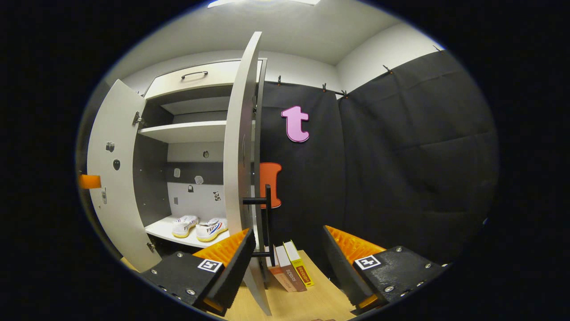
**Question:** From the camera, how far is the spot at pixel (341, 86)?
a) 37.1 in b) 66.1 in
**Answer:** b

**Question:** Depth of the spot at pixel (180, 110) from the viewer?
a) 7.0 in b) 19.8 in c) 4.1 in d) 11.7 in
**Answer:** b

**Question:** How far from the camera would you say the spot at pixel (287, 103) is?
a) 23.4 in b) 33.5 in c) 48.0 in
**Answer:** b

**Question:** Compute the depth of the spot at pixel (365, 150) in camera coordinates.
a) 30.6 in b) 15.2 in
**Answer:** a

